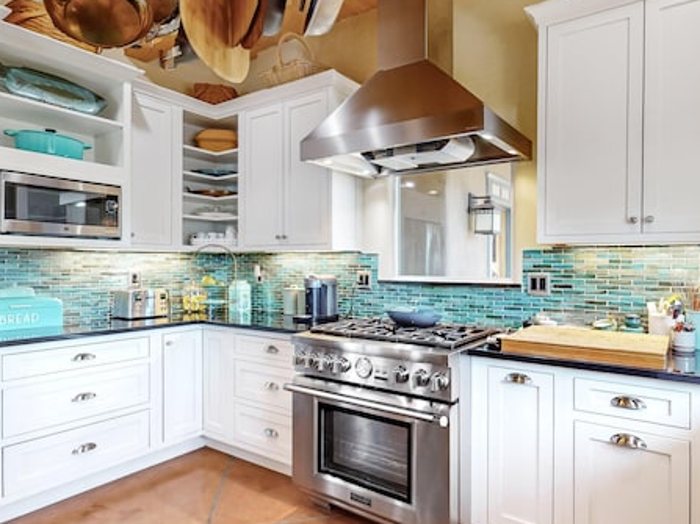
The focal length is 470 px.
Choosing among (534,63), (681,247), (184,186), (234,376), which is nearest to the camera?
(681,247)

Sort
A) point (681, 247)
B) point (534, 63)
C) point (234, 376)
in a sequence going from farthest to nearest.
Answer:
point (234, 376) → point (534, 63) → point (681, 247)

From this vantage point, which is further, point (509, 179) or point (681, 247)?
point (509, 179)

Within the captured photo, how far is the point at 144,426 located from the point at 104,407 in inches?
11.2

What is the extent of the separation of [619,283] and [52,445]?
2941mm

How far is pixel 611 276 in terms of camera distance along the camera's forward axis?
2.26 m

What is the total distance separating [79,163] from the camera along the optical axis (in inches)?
106

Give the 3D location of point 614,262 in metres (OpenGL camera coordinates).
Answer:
(1.29, 0.00, -2.25)

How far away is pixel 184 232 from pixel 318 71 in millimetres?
1522

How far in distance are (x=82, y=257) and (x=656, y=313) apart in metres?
3.28

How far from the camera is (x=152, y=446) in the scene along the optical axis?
9.49ft

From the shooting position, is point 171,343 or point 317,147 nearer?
point 317,147

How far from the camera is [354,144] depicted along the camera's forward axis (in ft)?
7.24

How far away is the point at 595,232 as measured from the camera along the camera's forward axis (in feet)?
6.69

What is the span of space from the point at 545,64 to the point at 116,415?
2895mm

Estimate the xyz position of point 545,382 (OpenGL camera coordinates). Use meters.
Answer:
(0.78, -0.48, -1.84)

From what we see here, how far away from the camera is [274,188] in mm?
3158

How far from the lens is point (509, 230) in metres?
2.56

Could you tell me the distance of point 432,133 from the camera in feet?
6.54

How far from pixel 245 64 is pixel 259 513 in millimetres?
2152

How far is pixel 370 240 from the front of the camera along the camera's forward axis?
3.09m

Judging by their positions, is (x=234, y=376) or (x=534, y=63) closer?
(x=534, y=63)

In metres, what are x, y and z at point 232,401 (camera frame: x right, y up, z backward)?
(-0.73, -0.87, -2.99)
